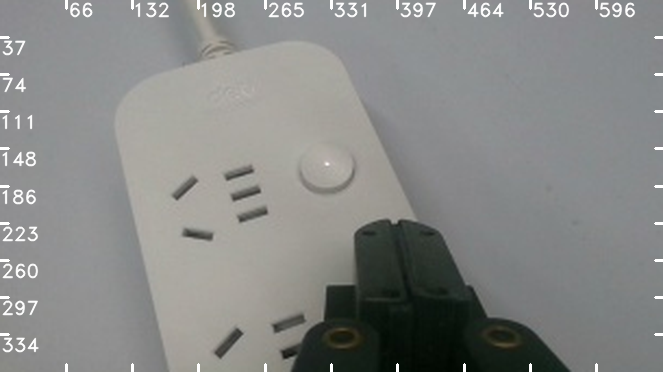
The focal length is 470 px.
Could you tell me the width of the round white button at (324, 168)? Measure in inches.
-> 0.6 inches
